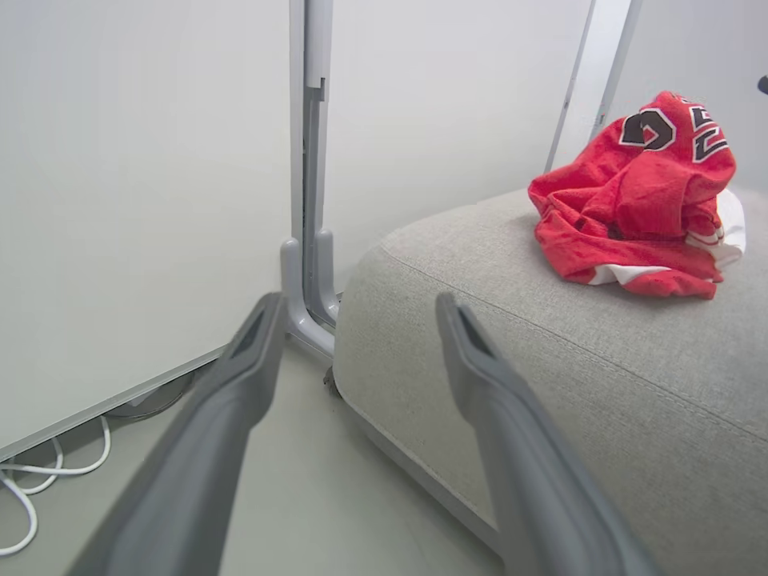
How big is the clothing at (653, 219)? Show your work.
Real span ≈ 19.1 cm
Edge pixels: (593, 138), (711, 298)
Apparent span = √((711 − 593)² + (298 − 138)²) = 199 px
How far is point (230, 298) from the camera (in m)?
0.656
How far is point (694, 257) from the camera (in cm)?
33.1
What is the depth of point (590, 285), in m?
0.363
